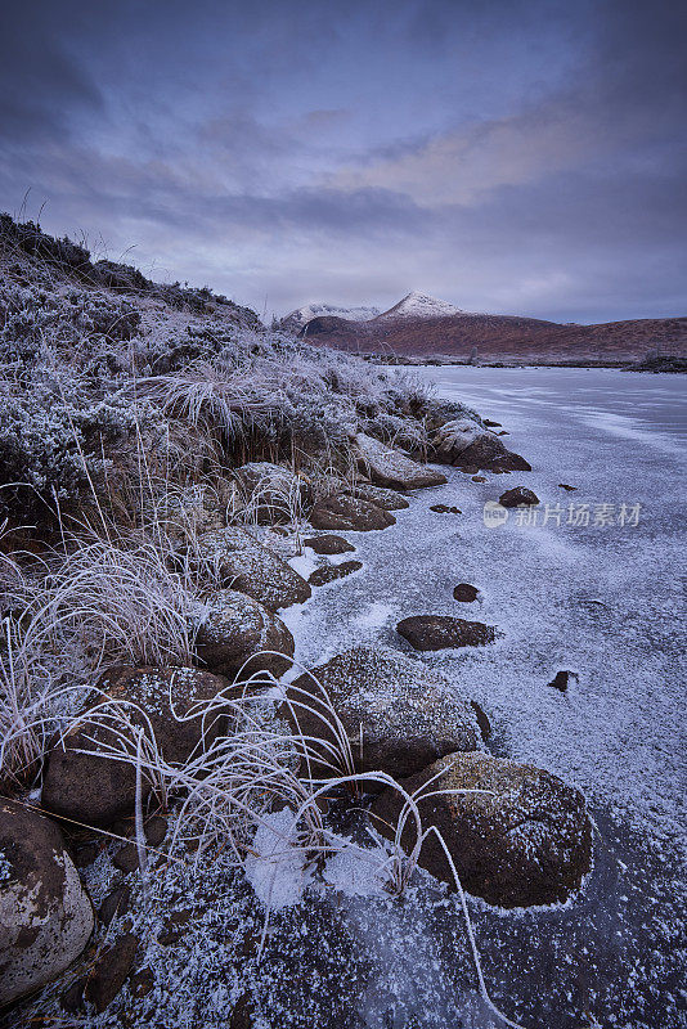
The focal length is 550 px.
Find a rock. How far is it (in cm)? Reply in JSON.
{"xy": [498, 830], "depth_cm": 121.2}
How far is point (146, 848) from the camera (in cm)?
124.5
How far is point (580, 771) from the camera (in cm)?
140.9
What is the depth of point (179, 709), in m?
1.449
